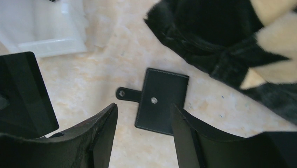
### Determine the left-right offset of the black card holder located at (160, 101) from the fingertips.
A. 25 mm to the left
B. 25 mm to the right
B

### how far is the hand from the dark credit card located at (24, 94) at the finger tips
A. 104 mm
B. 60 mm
A

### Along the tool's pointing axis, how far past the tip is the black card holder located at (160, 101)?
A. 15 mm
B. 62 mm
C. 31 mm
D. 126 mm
B

